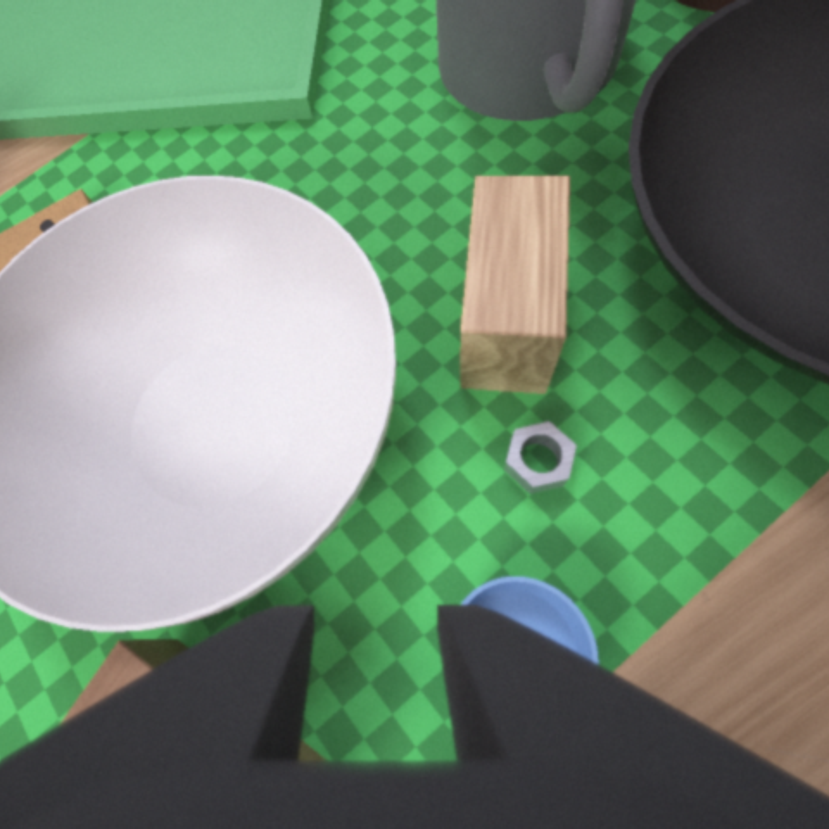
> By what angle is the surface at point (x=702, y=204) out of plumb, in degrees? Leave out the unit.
63
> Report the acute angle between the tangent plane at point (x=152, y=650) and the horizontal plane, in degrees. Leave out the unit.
90
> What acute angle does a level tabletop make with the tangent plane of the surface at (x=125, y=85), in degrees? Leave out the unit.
0
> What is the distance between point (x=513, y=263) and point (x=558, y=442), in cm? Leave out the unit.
6
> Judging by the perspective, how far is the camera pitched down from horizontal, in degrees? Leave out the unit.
69
